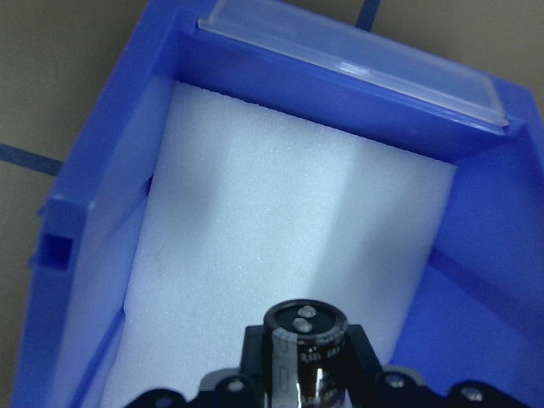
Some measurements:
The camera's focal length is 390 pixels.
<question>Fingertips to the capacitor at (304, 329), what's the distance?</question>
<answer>Roughly 1.1 inches.</answer>
